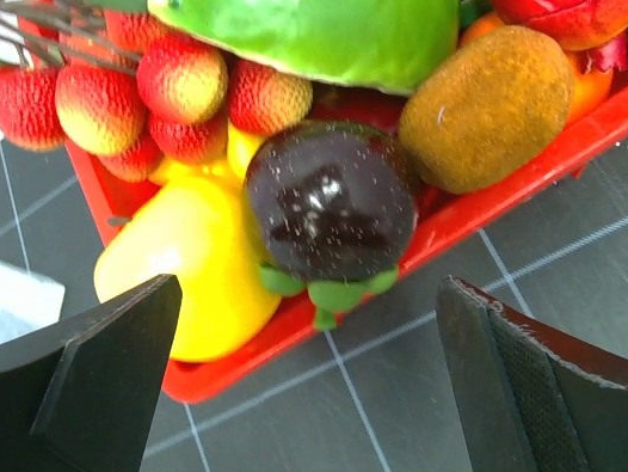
**Question:** From this vantage point, how far off is pixel <476, 322> in m?
**Answer:** 0.117 meters

**Question:** Would the red tray seen at <492, 200> be more than 0.27 meters from the camera in this shot?
**Answer:** nope

**Question:** Say which is nearer to the lens: pixel <530, 68> or pixel <210, 316>.
**Answer:** pixel <530, 68>

